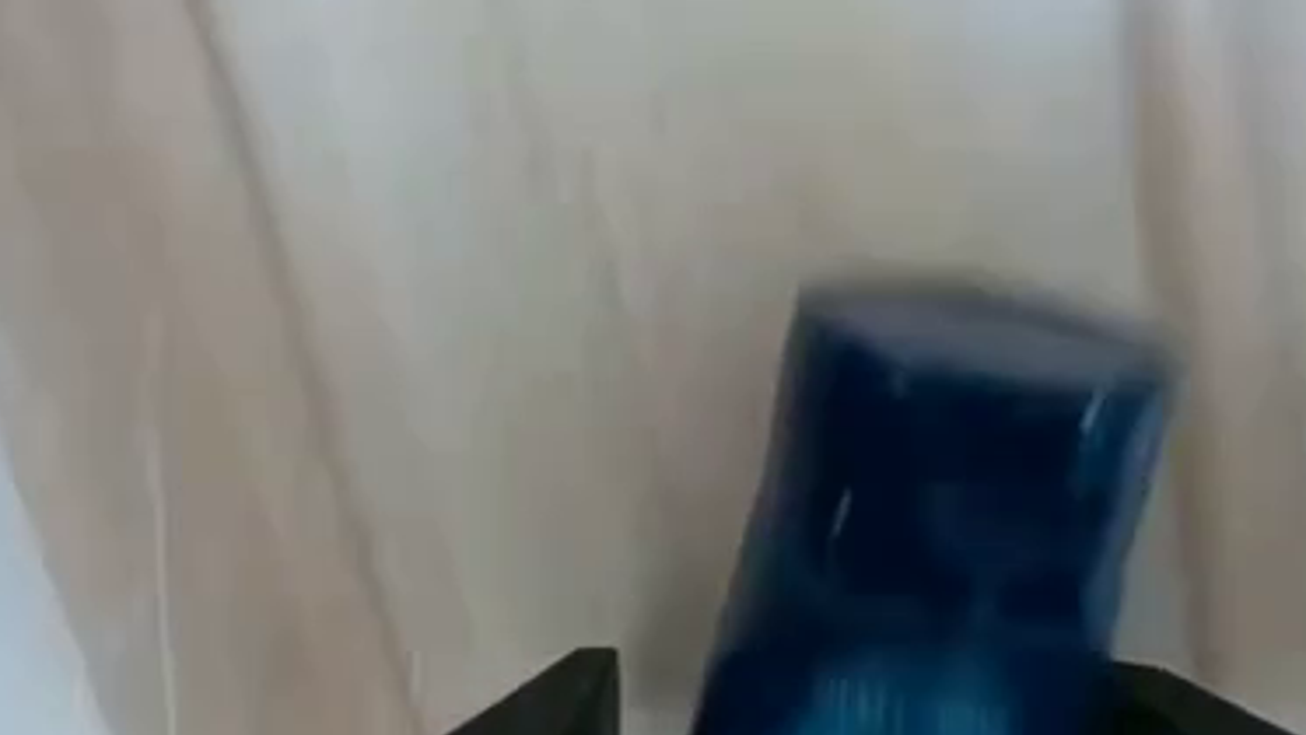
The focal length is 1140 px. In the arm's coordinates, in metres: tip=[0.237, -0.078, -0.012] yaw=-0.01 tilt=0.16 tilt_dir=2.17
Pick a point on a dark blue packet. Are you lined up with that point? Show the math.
Dark blue packet: pixel (936, 726)
Spot straight below the gripper: (852, 693)
Error right in the image ≈ 0.006 m
Error up in the image ≈ 0.007 m, ignoring height (the point only appears below the landing spot because of the viewpoint)
Image right, in the arm's axes = (cos(yaw), sin(yaw)) = (cos(-0.01), sin(-0.01)) = (1.000, -0.010)
Image up, in the arm's axes = (-sin(yaw), cos(yaw)) = (0.010, 1.000)
Move = error right × image right + error up × image up = 0.006 × (1.000, -0.010) + 0.007 × (0.010, 1.000) = (0.006, 0.007) m
Target = tip + move = (0.237, -0.078) + (0.006, 0.007) = (0.243, -0.071) m
Length of the move = √(0.006² + 0.007²) = 0.009 m
Lined up (within 0.02 m)? 0.009 < 0.02, so yes
